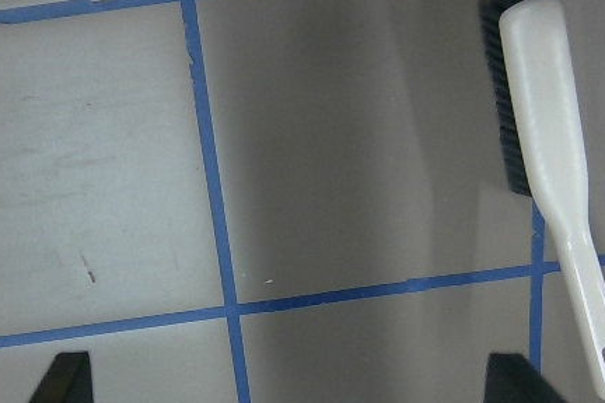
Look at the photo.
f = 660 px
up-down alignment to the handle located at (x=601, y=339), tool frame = 10.3 centimetres down.
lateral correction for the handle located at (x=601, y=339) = Right.
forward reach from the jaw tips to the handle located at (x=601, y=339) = 26.7 centimetres.
